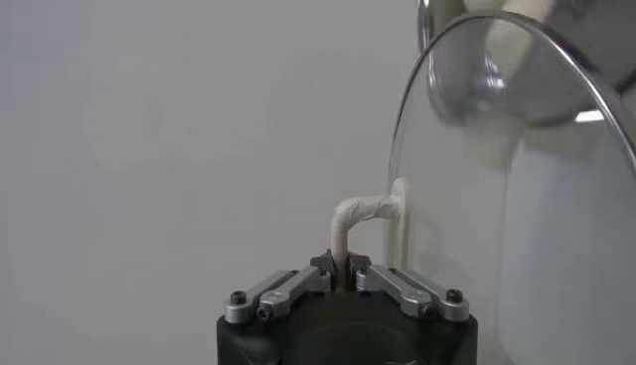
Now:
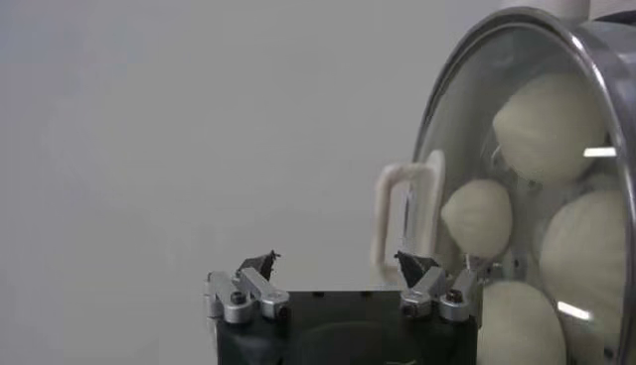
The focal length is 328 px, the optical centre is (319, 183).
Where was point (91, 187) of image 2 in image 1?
[104, 80]
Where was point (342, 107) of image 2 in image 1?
out of view
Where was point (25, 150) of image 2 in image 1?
[33, 47]
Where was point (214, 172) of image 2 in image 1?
[222, 52]
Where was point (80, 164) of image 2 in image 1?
[90, 57]
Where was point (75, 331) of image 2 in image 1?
[108, 224]
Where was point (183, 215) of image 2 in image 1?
[197, 100]
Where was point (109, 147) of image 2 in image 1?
[116, 37]
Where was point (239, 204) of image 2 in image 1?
[252, 83]
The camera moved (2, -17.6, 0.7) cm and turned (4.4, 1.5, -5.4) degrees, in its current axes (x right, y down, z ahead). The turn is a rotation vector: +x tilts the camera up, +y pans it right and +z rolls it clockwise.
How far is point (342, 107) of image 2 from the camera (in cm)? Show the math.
Same point in image 1: out of view, so can't triangulate
Depth by eye ≈ 56.7 cm
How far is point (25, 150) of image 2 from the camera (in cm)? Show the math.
Same point in image 1: (33, 47)
Lens distortion: small
With the camera's turn undone = (33, 47) rotated by (-4.4, -1.5, 5.4) degrees = (40, 47)
Parallax in y = 47 − 150 = -103 px
Pixels from centre = 47 − 183 = -136 px
Depth = (focal length × move down − pixels from centre × move ahead) / parallax = (328 × (-17.6) − (-136) × 0.7) / (-103) = (-5772.8 − (-95.2)) / (-103) = -5677.6 / (-103) = 55.1 cm
